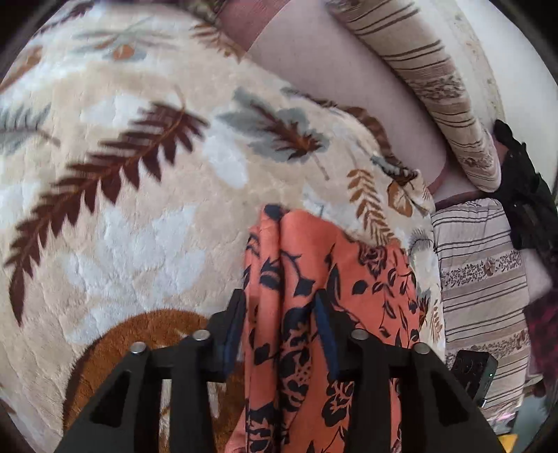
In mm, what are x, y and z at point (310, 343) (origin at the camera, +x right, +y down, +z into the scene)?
(20, 62, 117)

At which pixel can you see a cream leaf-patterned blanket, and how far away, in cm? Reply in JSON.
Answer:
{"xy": [140, 209], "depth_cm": 12.3}

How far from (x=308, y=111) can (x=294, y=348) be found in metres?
0.338

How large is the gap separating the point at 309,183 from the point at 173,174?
0.491 ft

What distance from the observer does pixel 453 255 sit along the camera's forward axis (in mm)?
499

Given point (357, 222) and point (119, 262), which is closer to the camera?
point (119, 262)

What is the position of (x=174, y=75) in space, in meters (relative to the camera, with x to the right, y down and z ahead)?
(-0.115, -0.182, 0.164)

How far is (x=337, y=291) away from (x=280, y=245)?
0.180ft

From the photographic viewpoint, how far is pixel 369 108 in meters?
0.362

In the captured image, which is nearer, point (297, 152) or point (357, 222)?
point (297, 152)

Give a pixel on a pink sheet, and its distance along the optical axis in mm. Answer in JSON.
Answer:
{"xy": [331, 70], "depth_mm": 306}

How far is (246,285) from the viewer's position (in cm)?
13.5

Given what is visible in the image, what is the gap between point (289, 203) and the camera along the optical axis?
0.686 feet

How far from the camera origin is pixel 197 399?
1.83 inches

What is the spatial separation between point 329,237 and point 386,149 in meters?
0.370

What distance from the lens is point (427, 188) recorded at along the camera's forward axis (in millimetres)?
561

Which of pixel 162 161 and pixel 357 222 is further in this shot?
pixel 357 222

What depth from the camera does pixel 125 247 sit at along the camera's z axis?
0.365ft

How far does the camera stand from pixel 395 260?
0.231 meters
